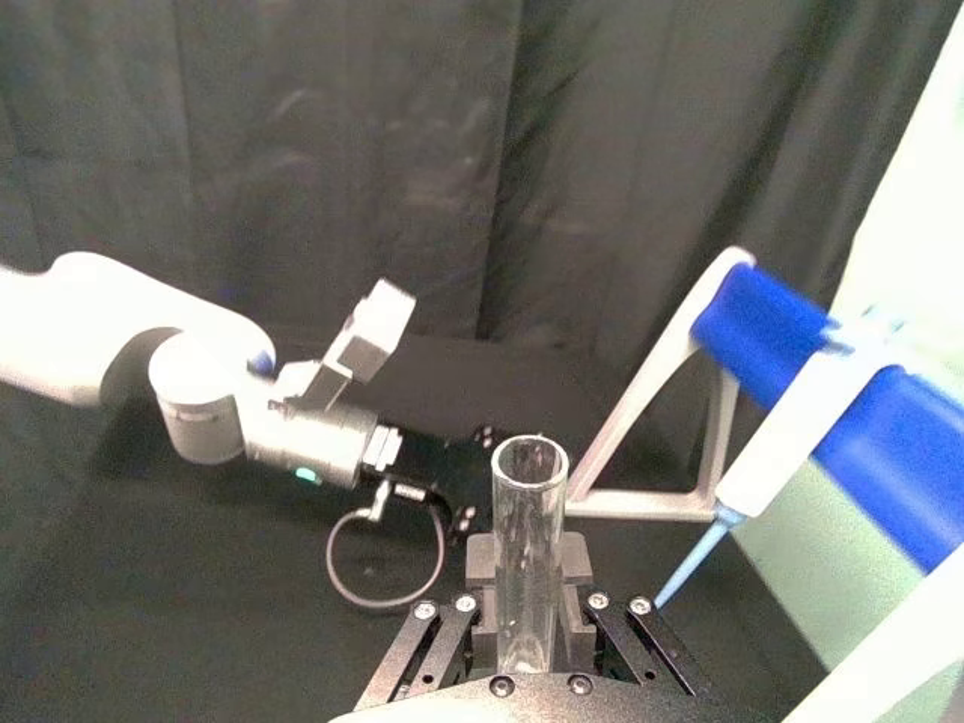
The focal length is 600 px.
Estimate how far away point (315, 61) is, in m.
0.660
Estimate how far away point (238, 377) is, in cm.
39.6
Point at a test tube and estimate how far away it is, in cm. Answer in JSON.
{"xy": [530, 466], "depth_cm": 15.7}
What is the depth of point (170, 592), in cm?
42.3
